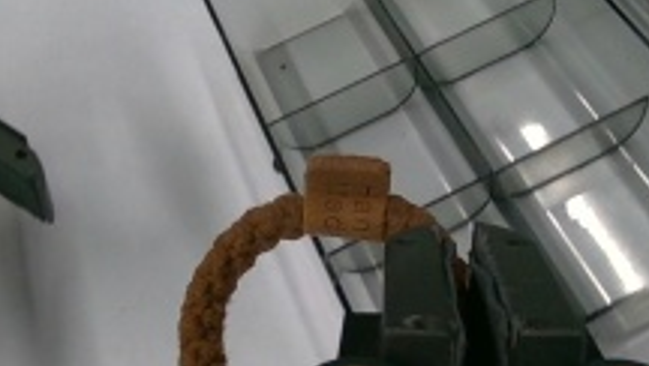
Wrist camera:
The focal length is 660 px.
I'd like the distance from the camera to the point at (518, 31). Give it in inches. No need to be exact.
Looks like 10 in.
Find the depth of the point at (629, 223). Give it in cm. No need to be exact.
It's roughly 22 cm from the lens.
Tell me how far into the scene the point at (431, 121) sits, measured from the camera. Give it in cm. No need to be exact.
The depth is 26 cm.
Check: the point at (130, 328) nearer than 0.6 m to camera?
yes
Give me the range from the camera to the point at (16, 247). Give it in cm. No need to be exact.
It's about 28 cm away.
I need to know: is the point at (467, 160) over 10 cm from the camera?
yes
